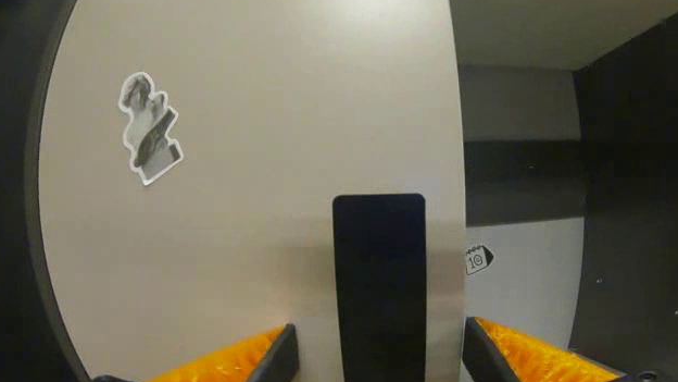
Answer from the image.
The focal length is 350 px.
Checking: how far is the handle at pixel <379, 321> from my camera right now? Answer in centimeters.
10.8 centimeters

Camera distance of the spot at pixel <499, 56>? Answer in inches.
14.2 inches

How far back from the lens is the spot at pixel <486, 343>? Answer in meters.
0.115 meters

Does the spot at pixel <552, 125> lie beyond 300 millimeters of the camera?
yes

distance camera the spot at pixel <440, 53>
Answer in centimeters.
13.3 centimeters

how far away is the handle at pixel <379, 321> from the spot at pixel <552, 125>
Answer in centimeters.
45.8 centimeters

